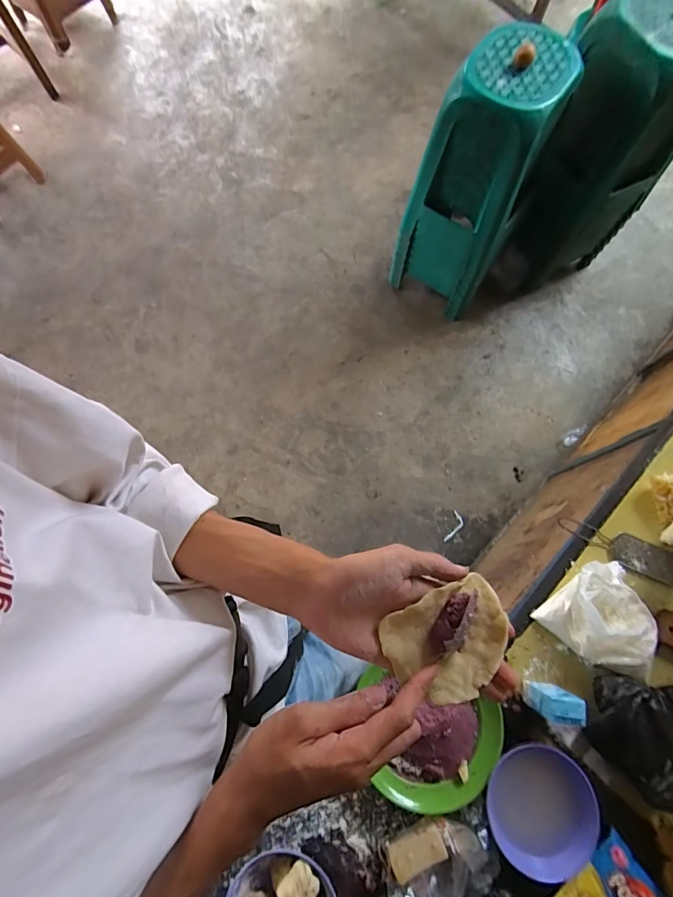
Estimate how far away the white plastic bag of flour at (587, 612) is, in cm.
65.3
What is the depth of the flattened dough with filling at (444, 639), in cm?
32.6
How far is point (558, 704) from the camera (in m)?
0.58
